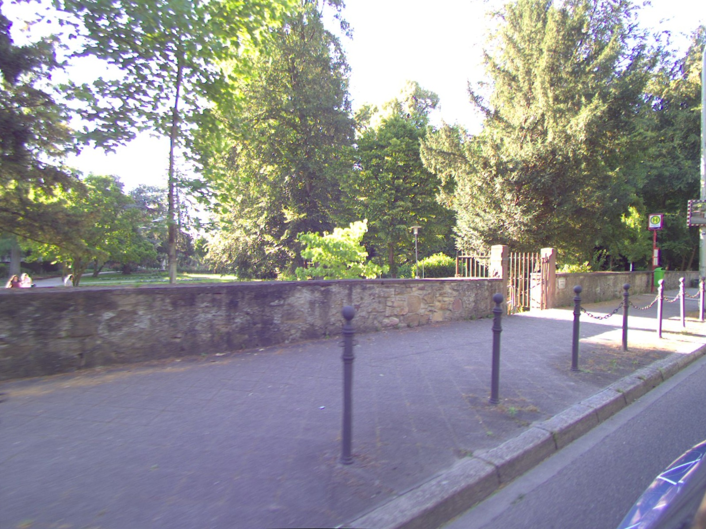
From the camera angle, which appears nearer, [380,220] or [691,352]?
[691,352]

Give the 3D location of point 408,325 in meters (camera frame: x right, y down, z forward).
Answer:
(1.02, 1.09, 8.27)

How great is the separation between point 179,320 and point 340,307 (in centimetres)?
269

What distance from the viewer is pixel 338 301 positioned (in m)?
7.15

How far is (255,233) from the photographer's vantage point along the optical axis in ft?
92.9

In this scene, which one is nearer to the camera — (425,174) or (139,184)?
(425,174)

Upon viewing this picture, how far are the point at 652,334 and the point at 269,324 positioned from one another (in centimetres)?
709

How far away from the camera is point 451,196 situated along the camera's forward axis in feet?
55.2

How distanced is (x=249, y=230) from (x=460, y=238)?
713 inches

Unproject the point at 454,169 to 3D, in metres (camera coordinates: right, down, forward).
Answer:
(3.35, -3.06, 14.84)

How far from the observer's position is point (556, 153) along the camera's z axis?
12818mm

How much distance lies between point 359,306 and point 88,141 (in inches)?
196

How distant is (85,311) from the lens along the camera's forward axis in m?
4.66

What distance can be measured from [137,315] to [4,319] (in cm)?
128

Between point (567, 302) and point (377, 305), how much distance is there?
7.69 m

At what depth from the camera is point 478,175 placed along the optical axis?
13917 millimetres

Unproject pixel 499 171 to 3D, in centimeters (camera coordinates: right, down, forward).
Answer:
(438, -271, 1354)

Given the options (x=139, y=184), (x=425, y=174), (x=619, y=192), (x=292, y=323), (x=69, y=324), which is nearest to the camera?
(x=69, y=324)

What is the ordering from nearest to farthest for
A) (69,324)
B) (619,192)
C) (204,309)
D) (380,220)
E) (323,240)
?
(69,324)
(204,309)
(323,240)
(619,192)
(380,220)

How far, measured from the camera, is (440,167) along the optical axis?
17370 millimetres

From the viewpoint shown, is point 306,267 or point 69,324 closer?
point 69,324

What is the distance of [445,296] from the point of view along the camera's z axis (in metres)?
9.00

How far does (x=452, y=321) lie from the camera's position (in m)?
8.96
